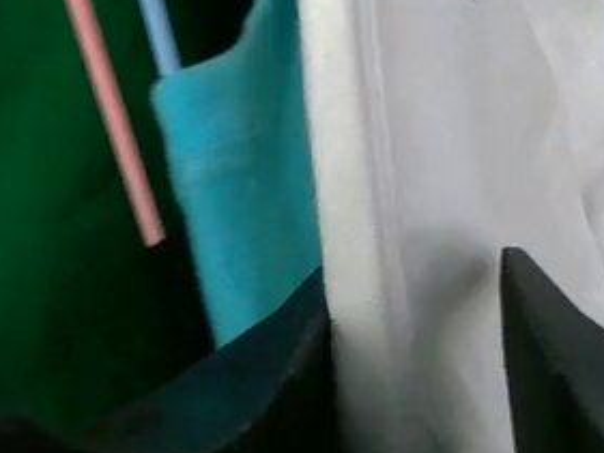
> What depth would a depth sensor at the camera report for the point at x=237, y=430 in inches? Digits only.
2.9
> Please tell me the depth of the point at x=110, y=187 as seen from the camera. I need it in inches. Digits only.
7.8
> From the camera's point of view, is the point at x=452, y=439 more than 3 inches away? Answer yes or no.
Yes.
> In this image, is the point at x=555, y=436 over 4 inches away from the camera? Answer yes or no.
No.
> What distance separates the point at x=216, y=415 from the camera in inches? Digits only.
3.2
